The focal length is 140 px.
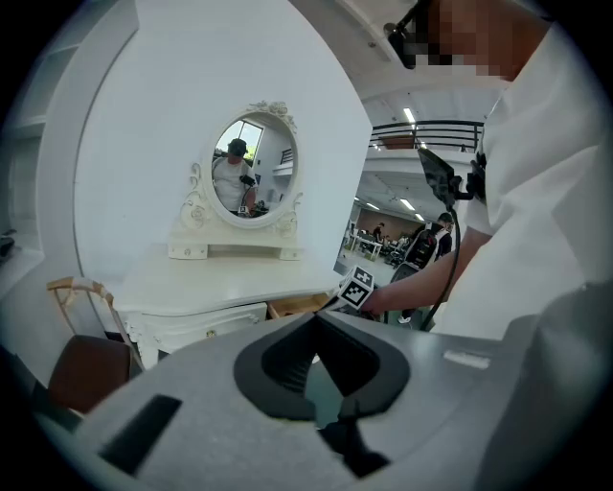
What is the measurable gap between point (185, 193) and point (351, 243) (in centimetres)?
544.3

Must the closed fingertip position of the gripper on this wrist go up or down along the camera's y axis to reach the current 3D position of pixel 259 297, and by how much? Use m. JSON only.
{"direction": "down", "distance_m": 0.146}

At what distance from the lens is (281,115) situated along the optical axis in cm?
65.6

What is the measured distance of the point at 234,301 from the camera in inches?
17.30

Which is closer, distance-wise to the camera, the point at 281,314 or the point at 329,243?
the point at 281,314

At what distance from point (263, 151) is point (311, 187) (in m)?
0.398

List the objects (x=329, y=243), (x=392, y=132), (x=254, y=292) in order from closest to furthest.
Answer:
(x=254, y=292) < (x=329, y=243) < (x=392, y=132)

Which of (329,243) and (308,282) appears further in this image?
(329,243)

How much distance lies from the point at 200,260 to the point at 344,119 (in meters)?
1.389

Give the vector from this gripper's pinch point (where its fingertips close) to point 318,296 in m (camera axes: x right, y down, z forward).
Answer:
(0.039, 0.223, 0.622)

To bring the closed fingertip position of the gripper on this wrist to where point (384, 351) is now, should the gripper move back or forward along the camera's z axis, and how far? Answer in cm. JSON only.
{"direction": "back", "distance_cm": 5.5}

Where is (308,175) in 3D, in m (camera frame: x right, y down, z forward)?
(-0.005, -0.473, 0.927)

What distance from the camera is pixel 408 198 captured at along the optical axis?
4384 mm

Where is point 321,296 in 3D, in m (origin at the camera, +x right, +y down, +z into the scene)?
(0.061, 0.273, 0.724)

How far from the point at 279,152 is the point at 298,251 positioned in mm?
632

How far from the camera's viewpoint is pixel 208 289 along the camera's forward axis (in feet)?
1.419

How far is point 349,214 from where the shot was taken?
1384 millimetres

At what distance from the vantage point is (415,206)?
15.083ft

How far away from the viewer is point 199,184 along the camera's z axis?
566mm

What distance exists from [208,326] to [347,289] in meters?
0.445

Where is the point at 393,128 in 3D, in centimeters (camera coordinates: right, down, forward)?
(212.3, -293.6, 278.0)

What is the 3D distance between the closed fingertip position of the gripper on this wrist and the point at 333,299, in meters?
0.332

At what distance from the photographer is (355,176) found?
1.265 m

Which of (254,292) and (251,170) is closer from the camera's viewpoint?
(254,292)

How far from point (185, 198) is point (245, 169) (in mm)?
350

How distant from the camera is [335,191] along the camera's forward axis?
3.774ft

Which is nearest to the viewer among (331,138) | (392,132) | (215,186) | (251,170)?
(215,186)
